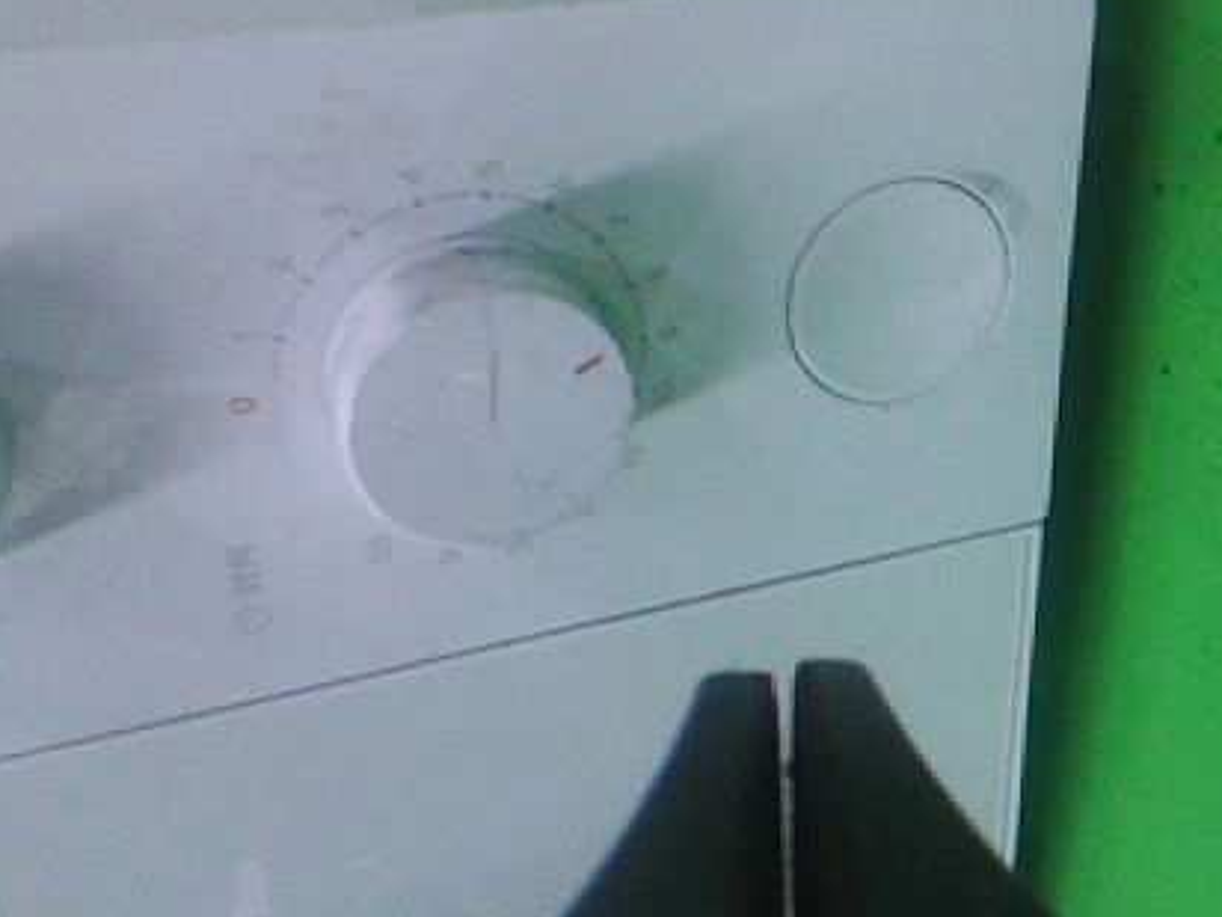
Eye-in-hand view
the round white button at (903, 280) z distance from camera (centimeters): 21
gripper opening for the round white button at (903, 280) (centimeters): 3
